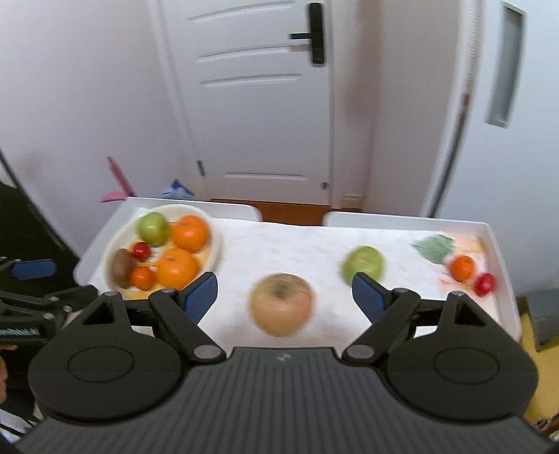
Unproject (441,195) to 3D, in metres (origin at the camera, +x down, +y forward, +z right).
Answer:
(-0.038, 0.403, 0.284)

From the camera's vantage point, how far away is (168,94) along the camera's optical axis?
115.1 centimetres

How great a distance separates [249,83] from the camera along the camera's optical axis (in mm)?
1082

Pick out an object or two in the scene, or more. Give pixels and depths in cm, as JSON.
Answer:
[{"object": "yellow apple", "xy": [281, 304], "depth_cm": 25.3}]

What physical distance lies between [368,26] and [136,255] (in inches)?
42.79

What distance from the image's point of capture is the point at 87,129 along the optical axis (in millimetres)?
715

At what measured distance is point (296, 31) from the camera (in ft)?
2.858

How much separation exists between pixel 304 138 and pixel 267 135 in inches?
7.20

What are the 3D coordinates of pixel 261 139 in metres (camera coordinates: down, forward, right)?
(-0.395, 1.285, -0.106)

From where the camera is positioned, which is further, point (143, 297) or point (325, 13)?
point (325, 13)

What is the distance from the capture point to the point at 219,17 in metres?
0.864

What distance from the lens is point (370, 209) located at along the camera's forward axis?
115.8 cm

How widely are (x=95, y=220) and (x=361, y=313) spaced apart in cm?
97.4

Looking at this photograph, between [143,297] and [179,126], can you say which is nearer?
[143,297]

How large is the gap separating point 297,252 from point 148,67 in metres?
1.155

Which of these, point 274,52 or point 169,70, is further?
point 169,70

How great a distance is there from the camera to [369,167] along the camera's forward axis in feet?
4.170

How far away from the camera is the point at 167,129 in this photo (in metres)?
1.206
